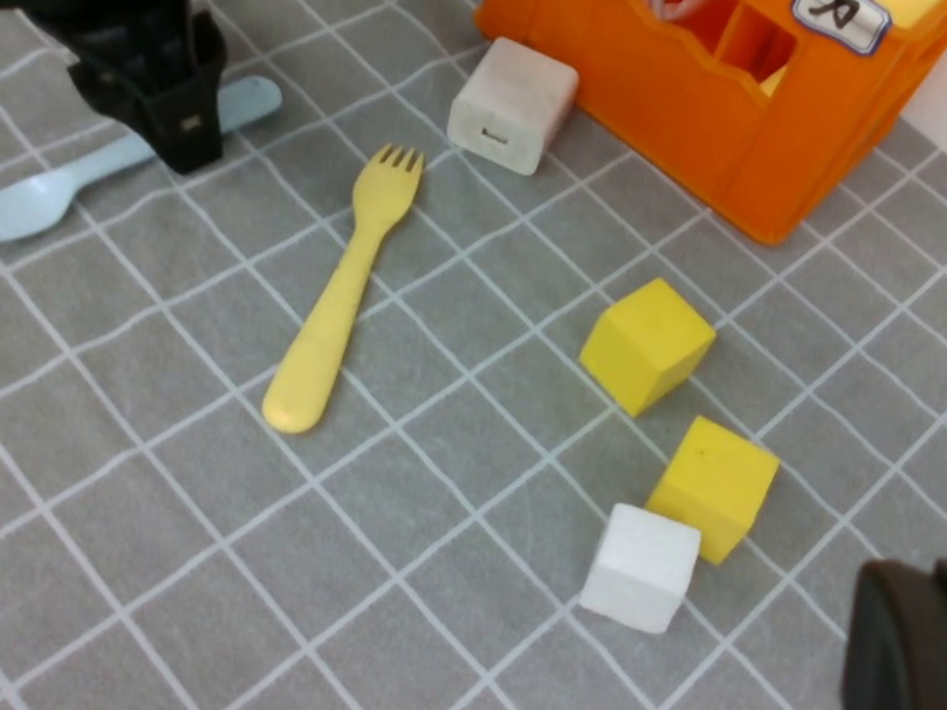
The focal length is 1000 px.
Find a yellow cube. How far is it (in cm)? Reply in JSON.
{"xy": [649, 340], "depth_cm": 40.2}
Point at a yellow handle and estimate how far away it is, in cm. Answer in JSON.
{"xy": [295, 401], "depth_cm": 38.8}
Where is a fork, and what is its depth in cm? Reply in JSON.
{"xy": [388, 182], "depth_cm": 45.4}
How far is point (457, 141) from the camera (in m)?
0.483
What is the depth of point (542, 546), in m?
0.384
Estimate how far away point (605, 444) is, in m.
0.414
